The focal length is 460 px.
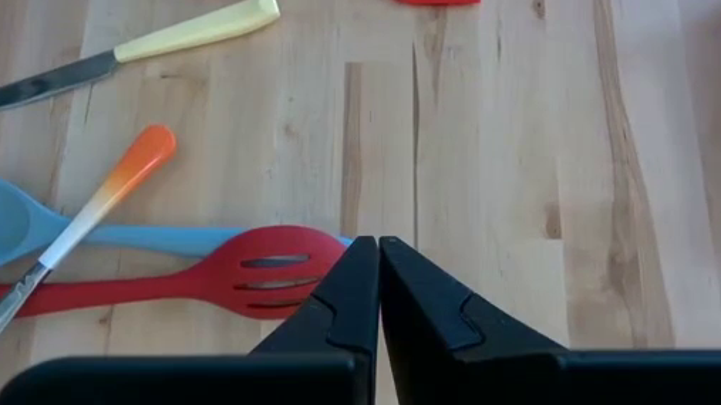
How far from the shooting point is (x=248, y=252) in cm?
25.0

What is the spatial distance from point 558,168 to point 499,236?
2.23 inches

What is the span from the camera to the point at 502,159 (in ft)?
0.942

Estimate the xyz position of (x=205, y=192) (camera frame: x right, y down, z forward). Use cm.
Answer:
(-9.5, -0.6, 28.1)

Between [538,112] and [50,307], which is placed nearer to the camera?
[50,307]

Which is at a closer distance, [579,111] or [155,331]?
[155,331]

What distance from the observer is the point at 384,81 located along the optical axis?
29.5cm

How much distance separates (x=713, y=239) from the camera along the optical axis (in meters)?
0.280

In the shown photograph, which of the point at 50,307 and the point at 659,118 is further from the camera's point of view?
the point at 659,118

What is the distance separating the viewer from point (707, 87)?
0.297m

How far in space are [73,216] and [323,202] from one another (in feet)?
0.507

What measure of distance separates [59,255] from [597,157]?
321mm

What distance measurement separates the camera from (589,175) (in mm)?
286

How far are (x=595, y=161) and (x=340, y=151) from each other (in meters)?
0.156

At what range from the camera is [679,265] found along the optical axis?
277 millimetres

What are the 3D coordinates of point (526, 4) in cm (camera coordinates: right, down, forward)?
(11.1, -13.2, 30.6)

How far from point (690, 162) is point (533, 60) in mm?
113

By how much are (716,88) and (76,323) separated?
41.8 cm

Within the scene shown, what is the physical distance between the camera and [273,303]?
0.254 m

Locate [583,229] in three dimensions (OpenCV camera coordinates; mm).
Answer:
(132, 16, 280)

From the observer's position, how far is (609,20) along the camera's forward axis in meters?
0.305
